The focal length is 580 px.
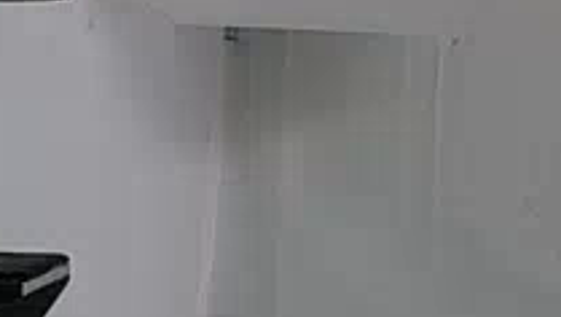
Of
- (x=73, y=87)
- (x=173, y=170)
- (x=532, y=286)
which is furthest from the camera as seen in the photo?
(x=532, y=286)

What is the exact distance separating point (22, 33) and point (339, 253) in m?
0.692

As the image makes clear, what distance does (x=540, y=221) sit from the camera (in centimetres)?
98.9

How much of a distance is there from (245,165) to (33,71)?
1.930ft

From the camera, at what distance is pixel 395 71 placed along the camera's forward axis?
1038 millimetres

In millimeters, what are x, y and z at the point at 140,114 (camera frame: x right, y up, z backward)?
(-171, 55, -726)

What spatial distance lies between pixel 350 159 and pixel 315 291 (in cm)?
24.1

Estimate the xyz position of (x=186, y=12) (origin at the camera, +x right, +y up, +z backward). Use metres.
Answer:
(-0.117, 0.184, -0.727)

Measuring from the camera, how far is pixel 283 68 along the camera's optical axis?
1067mm

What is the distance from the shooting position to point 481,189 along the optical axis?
1.006 m

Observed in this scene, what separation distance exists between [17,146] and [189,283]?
1.696 feet

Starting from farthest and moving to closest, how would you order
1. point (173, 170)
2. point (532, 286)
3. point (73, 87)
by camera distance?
point (532, 286) > point (173, 170) > point (73, 87)

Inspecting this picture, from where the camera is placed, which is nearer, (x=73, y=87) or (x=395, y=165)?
(x=73, y=87)

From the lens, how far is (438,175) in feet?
3.338

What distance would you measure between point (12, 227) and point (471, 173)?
759 mm

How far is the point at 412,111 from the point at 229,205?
371 mm

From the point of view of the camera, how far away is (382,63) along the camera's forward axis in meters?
1.042

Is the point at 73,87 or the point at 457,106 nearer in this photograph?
the point at 73,87

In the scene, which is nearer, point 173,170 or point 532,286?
point 173,170

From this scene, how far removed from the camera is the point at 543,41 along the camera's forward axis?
3.291 ft

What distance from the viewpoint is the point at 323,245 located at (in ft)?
3.414

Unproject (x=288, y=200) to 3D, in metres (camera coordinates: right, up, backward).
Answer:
(0.016, -0.074, -1.053)

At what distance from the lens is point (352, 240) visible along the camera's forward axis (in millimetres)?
1034
